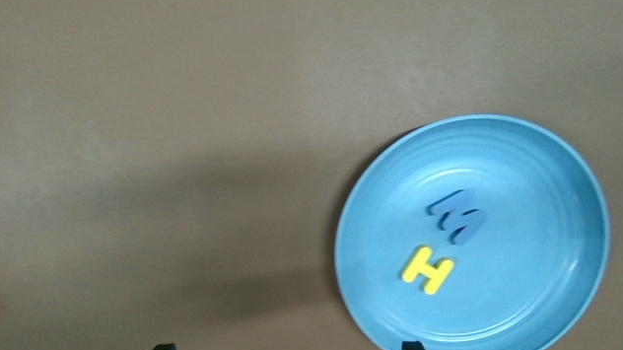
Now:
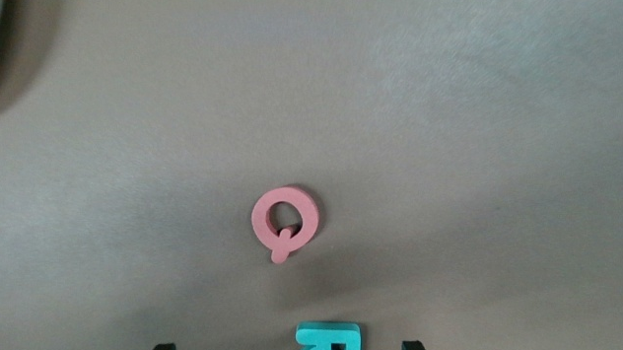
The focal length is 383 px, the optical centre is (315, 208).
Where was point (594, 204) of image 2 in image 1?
[150, 328]
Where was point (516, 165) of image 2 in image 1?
[104, 300]
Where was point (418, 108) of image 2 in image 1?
[47, 261]
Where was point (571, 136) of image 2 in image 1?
[135, 289]
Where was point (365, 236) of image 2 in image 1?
[17, 328]
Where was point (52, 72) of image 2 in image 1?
out of view
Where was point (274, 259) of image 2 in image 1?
out of view
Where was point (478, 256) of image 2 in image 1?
[85, 348]
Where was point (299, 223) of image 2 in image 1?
out of view
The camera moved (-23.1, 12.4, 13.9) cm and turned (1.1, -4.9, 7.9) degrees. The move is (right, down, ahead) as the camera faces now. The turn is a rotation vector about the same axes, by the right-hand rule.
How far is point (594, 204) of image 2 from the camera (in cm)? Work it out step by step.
In image 1: (150, 328)
Lens distortion: small
With the camera's turn undone = (150, 328) rotated by (-1.1, 4.9, -7.9) degrees = (204, 351)
Shift in x = 204 - 594 = -390 px
Pixels from centre = 204 - 315 = -111 px
Depth = (focal length * move right - pixels from centre * move ahead) / shift = (383 * (-23.1) - (-111) * 13.9) / (-390) = (-8847.3 - (-1542.9)) / (-390) = -7304.4 / (-390) = 18.7 cm
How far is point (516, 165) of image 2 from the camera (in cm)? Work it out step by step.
In image 1: (104, 300)
Lens distortion: small
With the camera's turn undone = (104, 300) rotated by (-1.1, 4.9, -7.9) degrees = (158, 329)
Shift in x = 158 - 516 = -358 px
Pixels from centre = 158 - 315 = -157 px
Depth = (focal length * move right - pixels from centre * move ahead) / shift = (383 * (-23.1) - (-157) * 13.9) / (-358) = (-8847.3 - (-2182.3)) / (-358) = -6665 / (-358) = 18.6 cm
